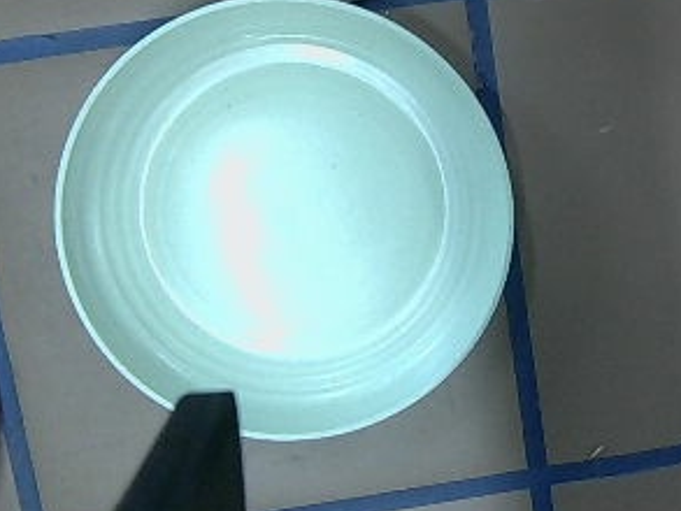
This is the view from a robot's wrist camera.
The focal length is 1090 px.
Query: What's the range from the camera to the point at (631, 105), in inches?
Result: 18.9
Query: Where along the depth axis is the point at (600, 175), counting from the camera, in inches?
Result: 19.3
Query: What's the camera depth reading for the point at (138, 474), in inches?
Result: 5.1
Query: The point at (535, 391) from the point at (631, 105), distance, in inches?
Result: 5.6
Query: How far from the camera would you say the point at (305, 177) is, in inches?
Result: 19.4
Query: Camera-to-point at (36, 493) range, in inches?
Result: 21.4
